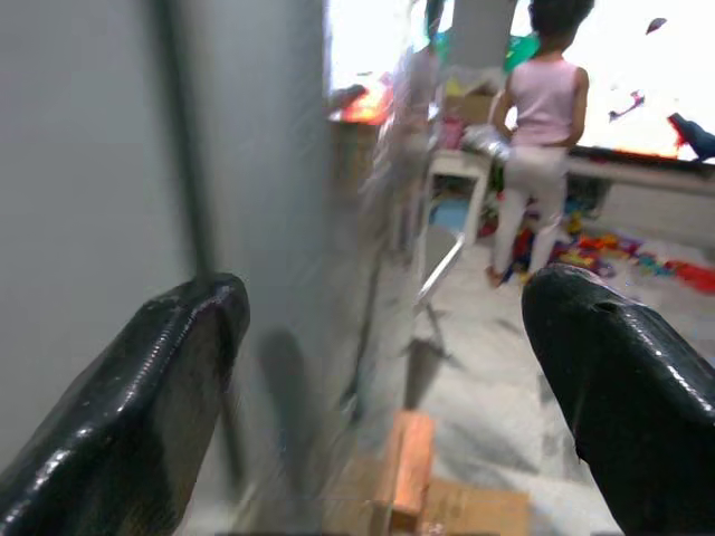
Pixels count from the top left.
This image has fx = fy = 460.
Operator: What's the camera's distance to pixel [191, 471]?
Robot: 7.5 centimetres
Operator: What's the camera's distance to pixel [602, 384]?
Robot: 7.2 centimetres
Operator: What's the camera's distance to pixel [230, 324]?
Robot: 8.9 centimetres
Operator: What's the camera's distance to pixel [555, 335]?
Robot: 8.6 centimetres
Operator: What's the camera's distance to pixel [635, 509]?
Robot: 6.6 centimetres
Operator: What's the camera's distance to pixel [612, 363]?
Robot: 6.9 centimetres
